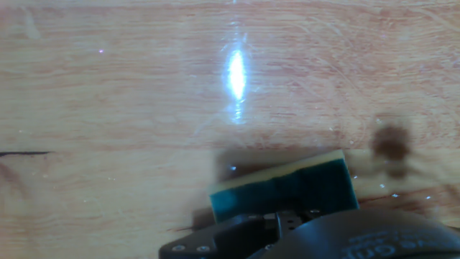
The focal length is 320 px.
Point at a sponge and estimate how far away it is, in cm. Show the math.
Location: (299, 186)
Edges: (214, 214), (349, 178)
Size in pixels = sqrt((349 - 214)^2 + (214 - 178)^2) = 140 px
True size: about 8.8 cm
Distance from the camera = focal length * true size / size in pixels = 320 * 8.8 / 140 = 20.1 cm
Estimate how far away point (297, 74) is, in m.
0.231
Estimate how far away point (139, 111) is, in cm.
23.3
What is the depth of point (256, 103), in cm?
23.2
